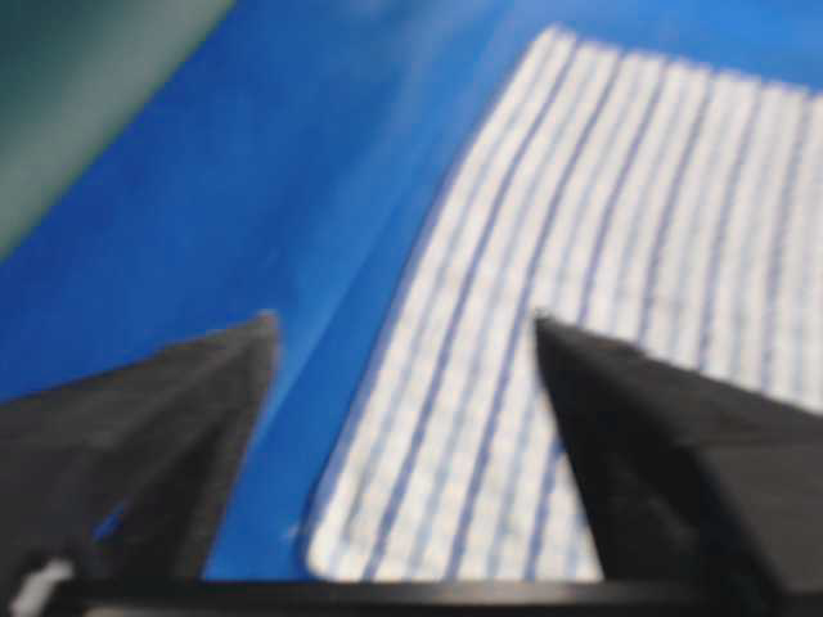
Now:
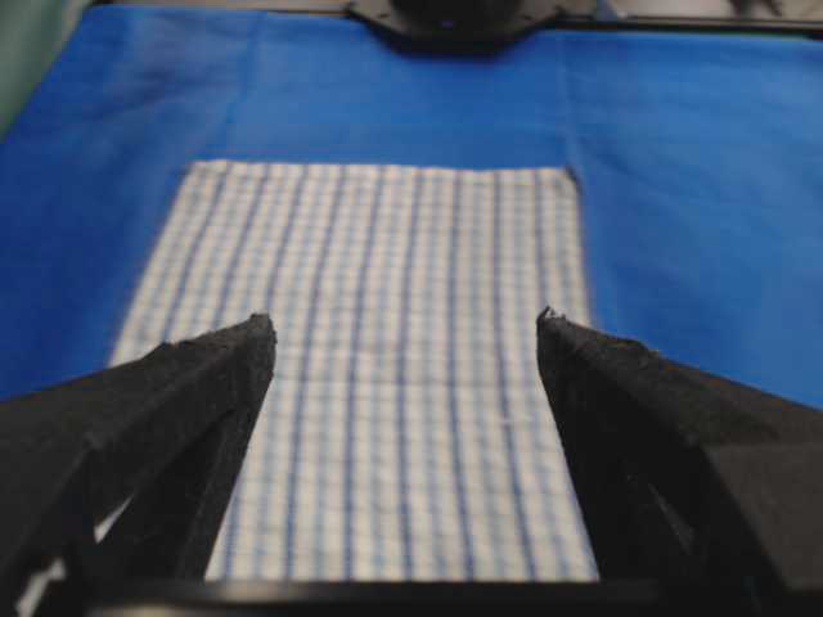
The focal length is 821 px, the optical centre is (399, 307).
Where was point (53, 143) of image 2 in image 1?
out of view
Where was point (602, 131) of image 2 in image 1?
out of view
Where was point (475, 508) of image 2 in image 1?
hidden
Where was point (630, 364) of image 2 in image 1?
on the gripper
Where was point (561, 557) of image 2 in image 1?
out of view
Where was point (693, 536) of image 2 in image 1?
on the gripper
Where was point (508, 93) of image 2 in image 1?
out of view
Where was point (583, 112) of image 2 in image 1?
out of view
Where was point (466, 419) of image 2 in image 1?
hidden
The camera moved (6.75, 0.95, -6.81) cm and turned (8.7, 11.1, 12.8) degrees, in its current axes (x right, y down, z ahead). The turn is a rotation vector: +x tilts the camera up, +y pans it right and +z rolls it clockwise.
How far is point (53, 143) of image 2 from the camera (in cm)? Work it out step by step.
In image 1: out of view, so can't triangulate
Depth by eye: about 59.8 cm
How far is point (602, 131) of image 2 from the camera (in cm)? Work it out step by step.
In image 1: out of view, so can't triangulate
Depth by eye: about 61.7 cm
